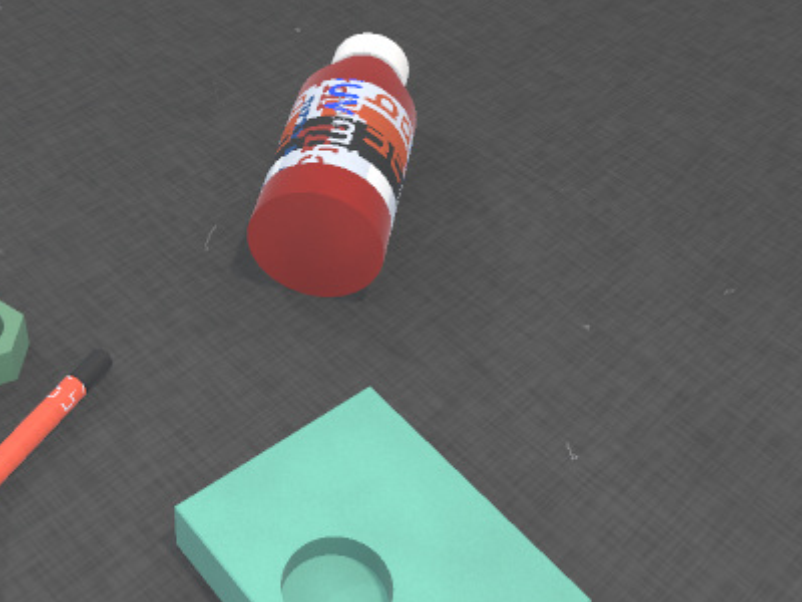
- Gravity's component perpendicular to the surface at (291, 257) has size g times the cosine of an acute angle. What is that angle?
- 90°
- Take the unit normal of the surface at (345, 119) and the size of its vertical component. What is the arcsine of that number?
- 88°
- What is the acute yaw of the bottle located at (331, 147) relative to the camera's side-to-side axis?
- 81°
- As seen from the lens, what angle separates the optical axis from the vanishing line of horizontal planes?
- 46°
